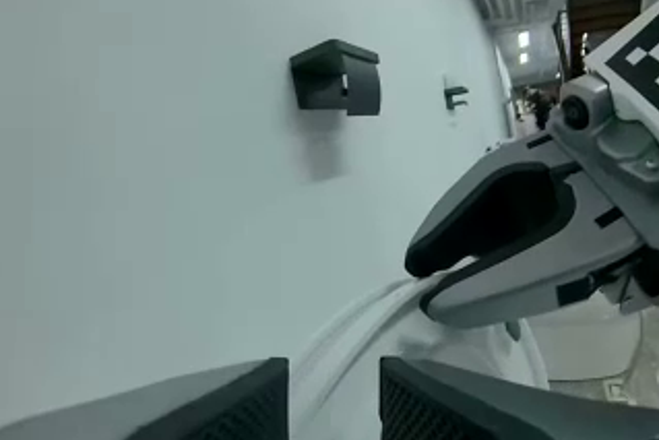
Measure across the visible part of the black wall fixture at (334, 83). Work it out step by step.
True size ~ 11.9 cm
Edge pixels: (334, 40), (334, 108)
Size in pixels = 108 - 40 = 68 px
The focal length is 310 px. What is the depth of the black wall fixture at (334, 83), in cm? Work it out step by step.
Depth = focal length * true size / size in pixels = 310 * 11.9 / 68 = 54.2 cm
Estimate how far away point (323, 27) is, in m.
0.65
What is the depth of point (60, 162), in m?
0.26
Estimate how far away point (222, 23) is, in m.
0.43
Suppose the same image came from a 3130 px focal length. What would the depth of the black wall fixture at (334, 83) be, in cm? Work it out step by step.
Depth = focal length * true size / size in pixels = 3130 * 11.9 / 68 = 547.8 cm
